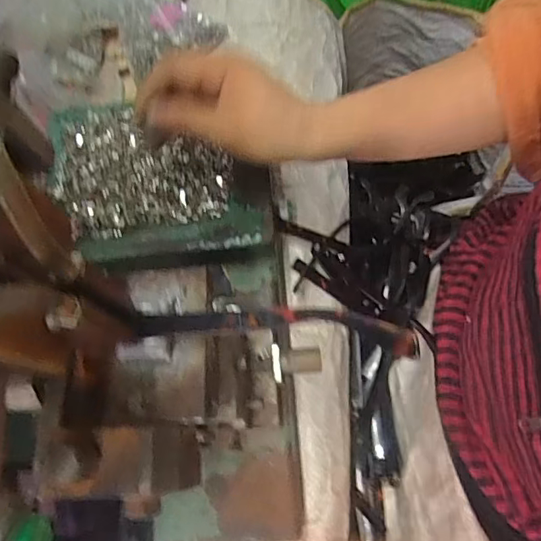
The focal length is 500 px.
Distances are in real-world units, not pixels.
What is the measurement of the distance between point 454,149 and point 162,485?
361 mm

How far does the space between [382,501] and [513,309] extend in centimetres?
29.2

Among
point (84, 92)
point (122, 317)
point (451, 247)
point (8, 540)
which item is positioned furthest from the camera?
point (84, 92)

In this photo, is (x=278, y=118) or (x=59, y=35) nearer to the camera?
(x=278, y=118)

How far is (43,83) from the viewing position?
0.571 metres

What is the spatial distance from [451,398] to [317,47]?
56.8cm

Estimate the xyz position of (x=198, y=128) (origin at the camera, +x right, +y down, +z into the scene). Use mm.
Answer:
(-55, -110, 390)

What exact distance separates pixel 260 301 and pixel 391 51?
1.716ft

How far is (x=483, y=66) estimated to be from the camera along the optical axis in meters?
0.387

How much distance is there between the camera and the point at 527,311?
308 mm

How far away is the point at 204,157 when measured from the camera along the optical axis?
46.6 centimetres

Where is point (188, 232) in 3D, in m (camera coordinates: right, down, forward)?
(-0.072, -0.033, 0.441)

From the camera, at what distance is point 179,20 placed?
67.8 cm

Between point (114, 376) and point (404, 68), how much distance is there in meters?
0.745

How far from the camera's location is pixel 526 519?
0.358 metres

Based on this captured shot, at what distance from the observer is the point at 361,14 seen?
0.671 meters

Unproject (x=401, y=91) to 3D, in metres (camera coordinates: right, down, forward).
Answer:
(0.099, -0.135, 0.380)

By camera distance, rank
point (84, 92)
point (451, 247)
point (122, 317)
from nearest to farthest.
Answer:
point (122, 317)
point (451, 247)
point (84, 92)

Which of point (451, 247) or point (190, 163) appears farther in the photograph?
point (451, 247)

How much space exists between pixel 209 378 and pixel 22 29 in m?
0.584

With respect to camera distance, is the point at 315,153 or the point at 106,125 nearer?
the point at 315,153

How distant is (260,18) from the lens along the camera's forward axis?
76.0cm

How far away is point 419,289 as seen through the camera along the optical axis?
545 mm
